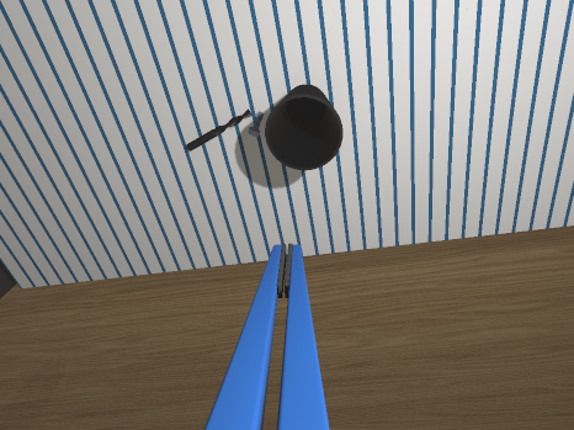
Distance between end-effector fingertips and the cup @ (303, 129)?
I'd put it at 14.0 inches.
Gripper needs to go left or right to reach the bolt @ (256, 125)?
Should be left.
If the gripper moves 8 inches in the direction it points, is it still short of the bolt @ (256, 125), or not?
Yes.
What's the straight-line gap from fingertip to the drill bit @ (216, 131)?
15.1 inches from the fingertips.
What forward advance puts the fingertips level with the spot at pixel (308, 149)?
Still 11.6 inches.
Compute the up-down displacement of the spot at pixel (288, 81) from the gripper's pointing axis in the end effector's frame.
A correction of 0.1 inches up.
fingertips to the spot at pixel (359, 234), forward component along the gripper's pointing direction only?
That'd be 14.5 inches.
